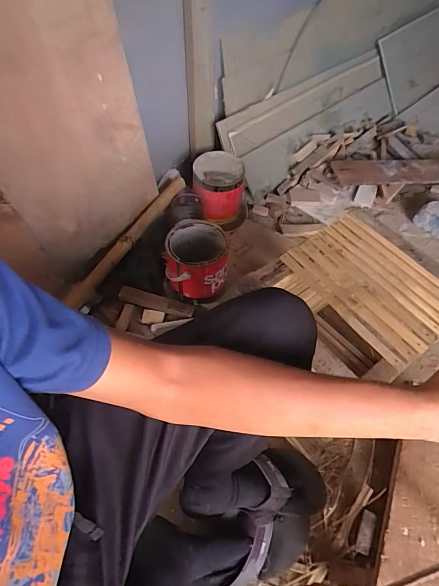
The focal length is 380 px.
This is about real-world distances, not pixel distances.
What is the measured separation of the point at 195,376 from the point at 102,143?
73.2cm

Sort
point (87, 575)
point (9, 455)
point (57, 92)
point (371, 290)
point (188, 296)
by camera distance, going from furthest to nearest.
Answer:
point (188, 296)
point (57, 92)
point (371, 290)
point (87, 575)
point (9, 455)

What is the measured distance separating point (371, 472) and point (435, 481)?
196 mm

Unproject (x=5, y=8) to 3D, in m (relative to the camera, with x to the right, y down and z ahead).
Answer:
(-0.370, -0.492, 0.649)

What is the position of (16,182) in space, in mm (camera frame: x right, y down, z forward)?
(-450, -244, 831)

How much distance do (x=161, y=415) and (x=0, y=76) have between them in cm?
71.5

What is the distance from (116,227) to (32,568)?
0.84 m

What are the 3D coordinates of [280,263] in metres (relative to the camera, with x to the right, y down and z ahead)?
(0.104, -0.051, 0.642)

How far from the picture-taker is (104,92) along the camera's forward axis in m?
0.83

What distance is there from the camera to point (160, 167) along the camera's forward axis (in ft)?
3.94

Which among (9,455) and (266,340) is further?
(266,340)

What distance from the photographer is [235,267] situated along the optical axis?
106.6cm

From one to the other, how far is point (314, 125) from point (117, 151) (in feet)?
2.44

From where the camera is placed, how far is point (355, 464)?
75.3 centimetres

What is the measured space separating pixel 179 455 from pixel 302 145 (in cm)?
115.1

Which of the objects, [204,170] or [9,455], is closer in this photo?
[9,455]

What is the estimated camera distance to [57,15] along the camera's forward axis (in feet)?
2.31

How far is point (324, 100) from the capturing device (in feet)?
4.46

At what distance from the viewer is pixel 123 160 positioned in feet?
3.15

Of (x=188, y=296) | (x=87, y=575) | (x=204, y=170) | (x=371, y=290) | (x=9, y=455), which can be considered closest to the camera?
(x=9, y=455)

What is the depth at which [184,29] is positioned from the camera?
3.141 ft

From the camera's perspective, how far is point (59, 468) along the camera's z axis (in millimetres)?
348

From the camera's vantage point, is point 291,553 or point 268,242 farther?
point 268,242
